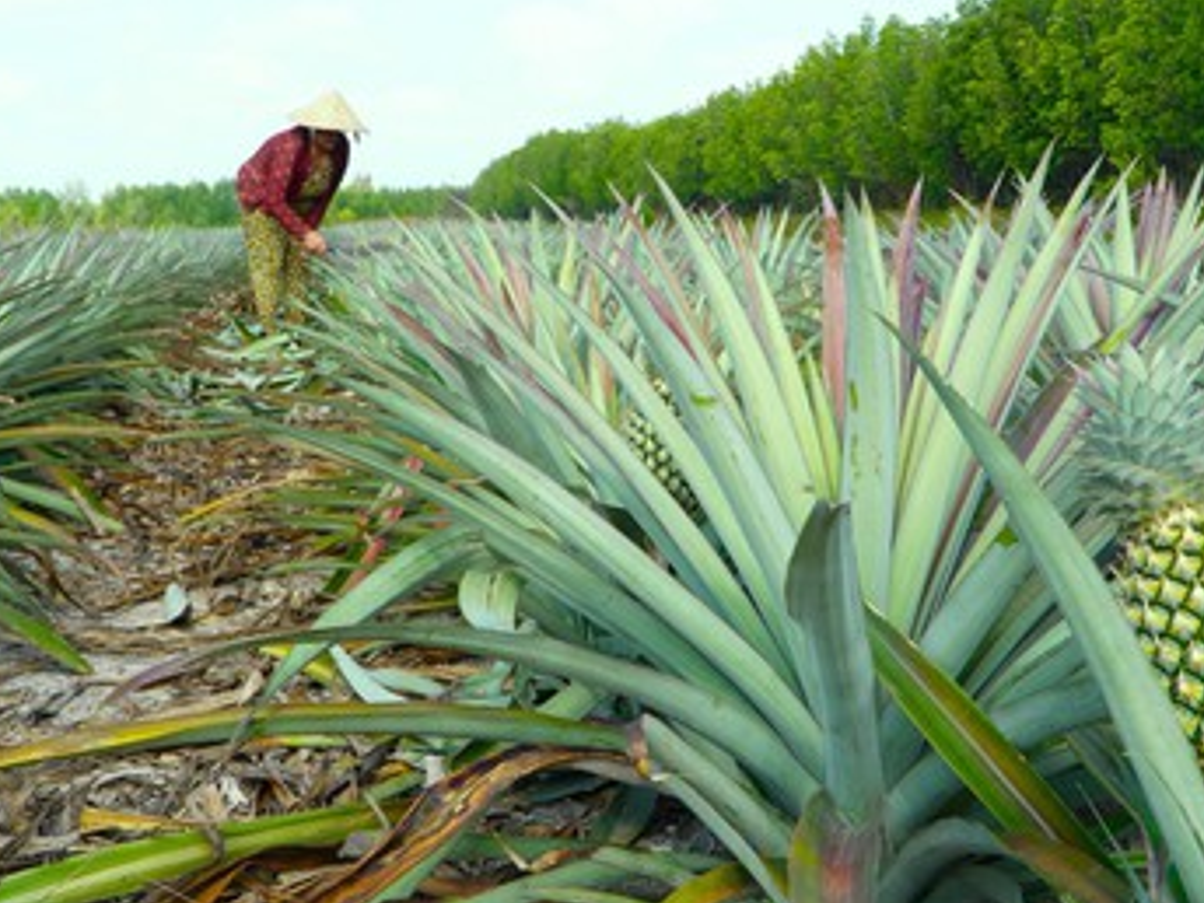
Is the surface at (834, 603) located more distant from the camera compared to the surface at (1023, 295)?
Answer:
No
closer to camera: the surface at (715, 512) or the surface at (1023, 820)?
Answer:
The surface at (1023, 820)
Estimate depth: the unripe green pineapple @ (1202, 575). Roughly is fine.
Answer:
1.3 meters
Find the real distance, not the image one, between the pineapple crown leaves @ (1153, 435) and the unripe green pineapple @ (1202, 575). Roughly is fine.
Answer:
0.1 meters
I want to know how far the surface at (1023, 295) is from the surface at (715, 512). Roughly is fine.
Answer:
0.4 meters
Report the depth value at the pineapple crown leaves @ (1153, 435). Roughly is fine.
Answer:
1.3 meters
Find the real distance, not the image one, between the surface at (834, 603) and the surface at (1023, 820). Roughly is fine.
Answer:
0.2 meters
